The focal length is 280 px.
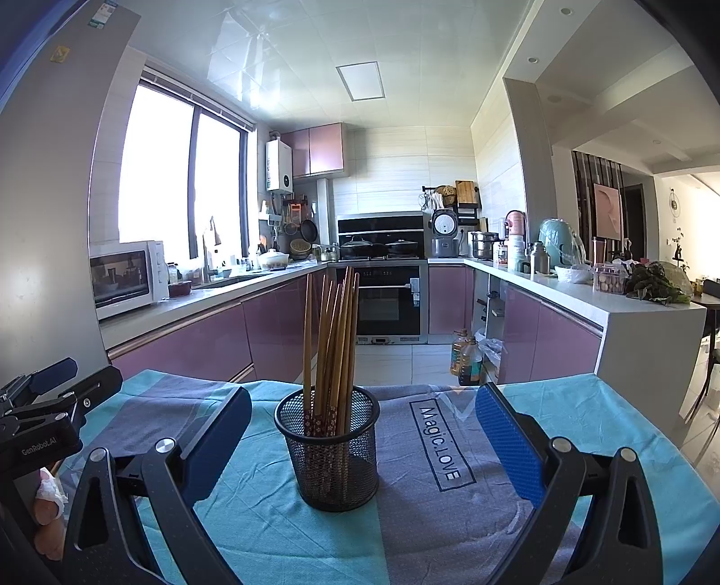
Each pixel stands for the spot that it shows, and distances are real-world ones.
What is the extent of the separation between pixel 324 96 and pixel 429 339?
2377 mm

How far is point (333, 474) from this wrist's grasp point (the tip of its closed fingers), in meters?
0.117

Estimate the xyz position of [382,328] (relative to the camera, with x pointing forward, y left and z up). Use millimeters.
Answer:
(2529, -188, -152)

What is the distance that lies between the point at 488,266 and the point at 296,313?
4.216 feet

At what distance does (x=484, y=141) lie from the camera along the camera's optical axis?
2.042 metres

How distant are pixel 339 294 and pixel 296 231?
267.4cm

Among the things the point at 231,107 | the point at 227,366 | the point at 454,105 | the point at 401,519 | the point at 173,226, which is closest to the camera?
the point at 401,519

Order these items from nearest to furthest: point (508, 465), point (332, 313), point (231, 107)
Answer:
point (508, 465), point (332, 313), point (231, 107)

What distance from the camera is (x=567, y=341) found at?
0.664 meters

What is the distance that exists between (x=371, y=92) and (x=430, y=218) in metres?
1.394

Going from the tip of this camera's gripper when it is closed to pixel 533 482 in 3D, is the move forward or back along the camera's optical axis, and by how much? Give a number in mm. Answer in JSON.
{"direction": "back", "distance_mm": 71}

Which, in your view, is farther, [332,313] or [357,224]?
[357,224]

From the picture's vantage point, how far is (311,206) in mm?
2826

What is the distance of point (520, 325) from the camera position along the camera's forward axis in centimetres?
109.2

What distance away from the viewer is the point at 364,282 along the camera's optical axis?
2446 mm

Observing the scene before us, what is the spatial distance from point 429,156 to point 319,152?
1158 mm

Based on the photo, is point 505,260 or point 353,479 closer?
point 353,479

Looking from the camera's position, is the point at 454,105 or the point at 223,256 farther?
the point at 454,105

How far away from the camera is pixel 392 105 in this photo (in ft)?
6.604

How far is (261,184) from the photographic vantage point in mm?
2232

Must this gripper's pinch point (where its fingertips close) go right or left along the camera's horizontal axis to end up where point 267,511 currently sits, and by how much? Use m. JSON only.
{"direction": "left", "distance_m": 0.089}

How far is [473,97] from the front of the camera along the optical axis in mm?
1735

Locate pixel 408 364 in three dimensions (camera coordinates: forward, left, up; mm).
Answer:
(2122, -365, -412)

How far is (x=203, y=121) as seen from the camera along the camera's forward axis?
148.2cm

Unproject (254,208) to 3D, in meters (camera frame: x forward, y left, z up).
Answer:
(2.204, 0.956, 0.923)

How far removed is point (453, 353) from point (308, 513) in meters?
1.852

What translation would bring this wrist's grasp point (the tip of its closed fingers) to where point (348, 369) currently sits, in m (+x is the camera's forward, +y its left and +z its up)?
(0.125, 0.013, -0.017)
